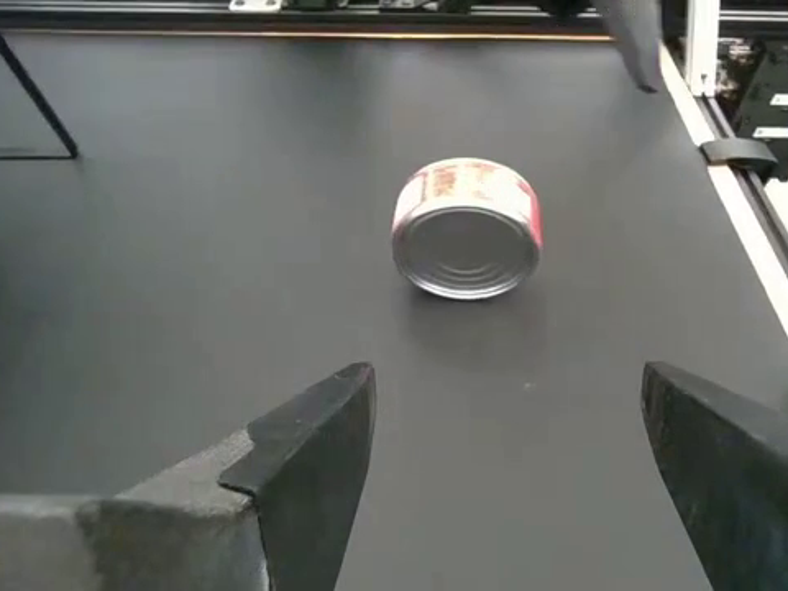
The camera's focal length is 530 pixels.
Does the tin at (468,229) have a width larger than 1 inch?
yes
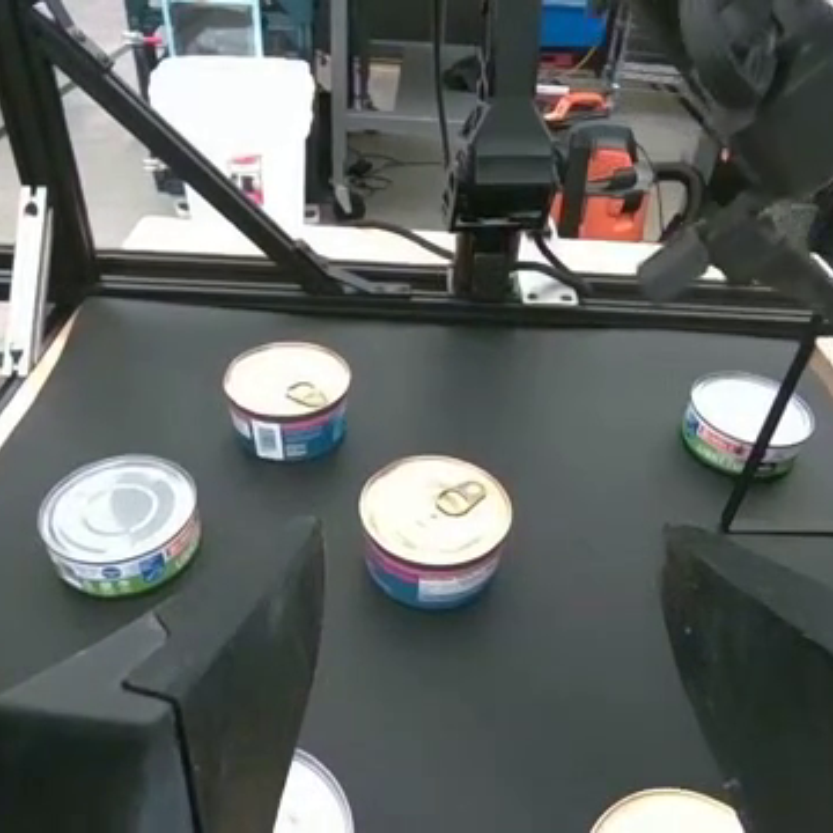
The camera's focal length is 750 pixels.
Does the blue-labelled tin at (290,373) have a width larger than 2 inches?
yes
